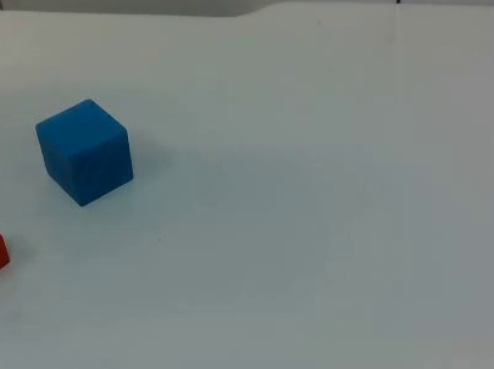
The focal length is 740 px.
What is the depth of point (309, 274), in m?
0.50
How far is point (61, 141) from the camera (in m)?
0.53
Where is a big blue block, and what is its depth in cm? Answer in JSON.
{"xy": [84, 144], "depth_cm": 52.6}
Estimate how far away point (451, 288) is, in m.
0.49
